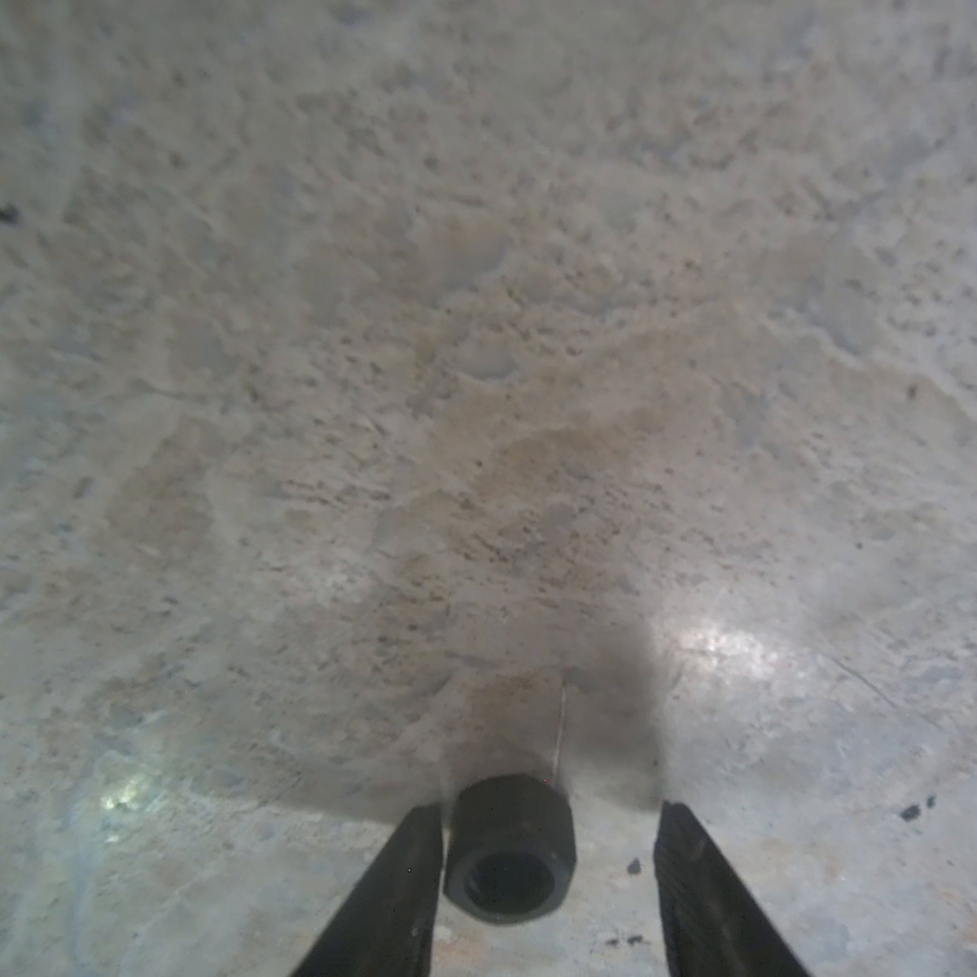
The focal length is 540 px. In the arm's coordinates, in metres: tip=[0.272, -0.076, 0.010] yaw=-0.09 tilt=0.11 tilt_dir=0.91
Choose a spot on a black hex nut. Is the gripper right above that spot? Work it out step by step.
Black hex nut: pixel (510, 849)
Going straight down, the gripper lands at: (545, 834)
Gap right in the picture ≈ -0.005 m
Gap up in the picture ≈ 0.005 m (measured parallel to the ground, though from here the point appears below the landing spot)
Picture right, in the arm's axes = (cos(yaw), sin(yaw)) = (cos(-0.09), sin(-0.09)) = (0.996, -0.090)
Picture up, in the arm's axes = (-sin(yaw), cos(yaw)) = (0.090, 0.996)
Move = gap right × picture right + gap up × picture up = -0.005 × (0.996, -0.090) + 0.005 × (0.090, 0.996) = (-0.005, 0.005) m
Target = tip + move = (0.272, -0.076) + (-0.005, 0.005) = (0.267, -0.071) m
Length of the move = √((-0.005)² + 0.005²) = 0.007 m
Lined up (within 0.02 m)? 0.007 < 0.02, so yes
